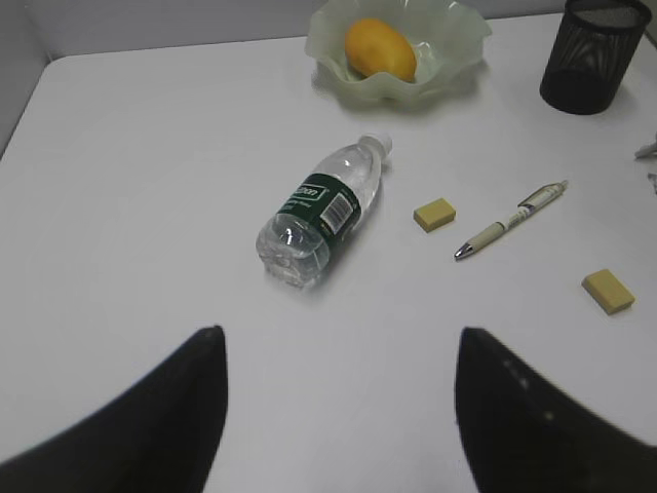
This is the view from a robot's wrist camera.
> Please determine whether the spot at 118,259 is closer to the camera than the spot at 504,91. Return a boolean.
true
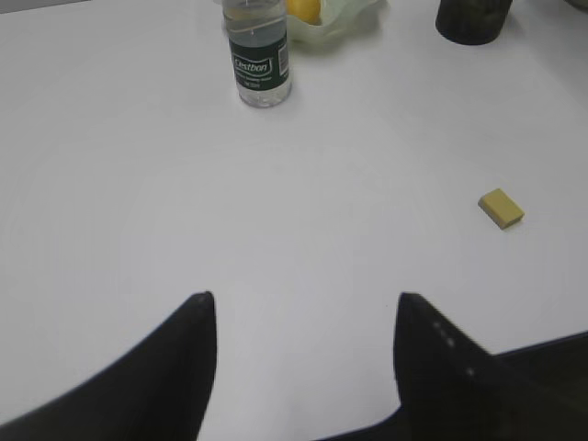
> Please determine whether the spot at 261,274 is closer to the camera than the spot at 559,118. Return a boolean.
true
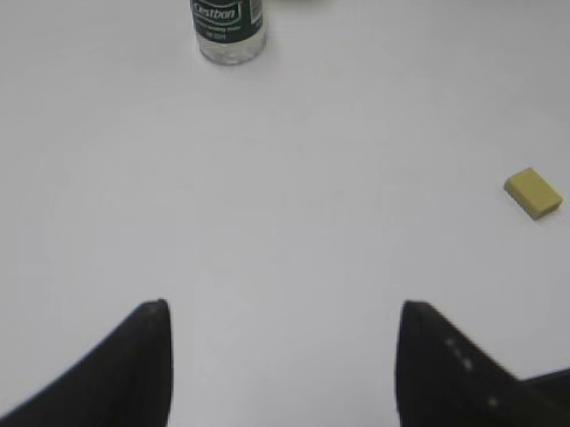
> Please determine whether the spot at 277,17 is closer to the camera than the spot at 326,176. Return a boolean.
false
